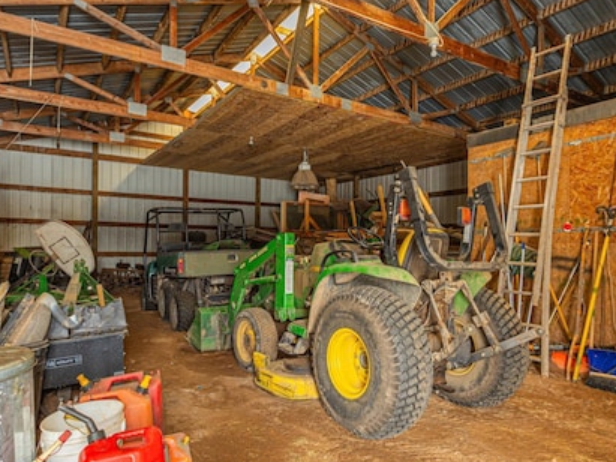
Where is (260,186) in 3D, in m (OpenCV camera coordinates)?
(-1.71, -1.57, 15.37)

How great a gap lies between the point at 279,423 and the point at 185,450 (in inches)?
72.1

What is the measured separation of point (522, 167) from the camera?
5733 millimetres

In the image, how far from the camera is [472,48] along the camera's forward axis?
669 cm

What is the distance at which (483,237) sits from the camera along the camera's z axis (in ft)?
20.9

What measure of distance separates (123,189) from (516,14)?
1142 centimetres

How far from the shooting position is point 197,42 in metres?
7.38

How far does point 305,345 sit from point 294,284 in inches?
28.1

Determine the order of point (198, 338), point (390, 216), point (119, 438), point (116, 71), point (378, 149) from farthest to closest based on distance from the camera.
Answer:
1. point (378, 149)
2. point (116, 71)
3. point (198, 338)
4. point (390, 216)
5. point (119, 438)

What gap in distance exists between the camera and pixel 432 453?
2.93 m

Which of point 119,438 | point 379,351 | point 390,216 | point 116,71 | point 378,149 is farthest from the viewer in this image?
point 378,149

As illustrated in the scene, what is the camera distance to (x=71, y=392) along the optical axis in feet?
12.9

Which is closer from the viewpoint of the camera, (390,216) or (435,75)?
(390,216)

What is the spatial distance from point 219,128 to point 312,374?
6.08 metres

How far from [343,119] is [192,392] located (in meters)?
5.61

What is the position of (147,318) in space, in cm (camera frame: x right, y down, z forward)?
(-314, 173, 832)

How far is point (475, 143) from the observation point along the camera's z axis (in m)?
6.65

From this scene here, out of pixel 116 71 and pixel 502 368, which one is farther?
pixel 116 71

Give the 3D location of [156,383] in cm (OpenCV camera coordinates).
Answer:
(-92, 93, 256)

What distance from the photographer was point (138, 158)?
13.7m

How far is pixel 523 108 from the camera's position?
570 cm

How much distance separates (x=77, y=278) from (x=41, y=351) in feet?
7.84

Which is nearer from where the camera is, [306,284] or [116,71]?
[306,284]
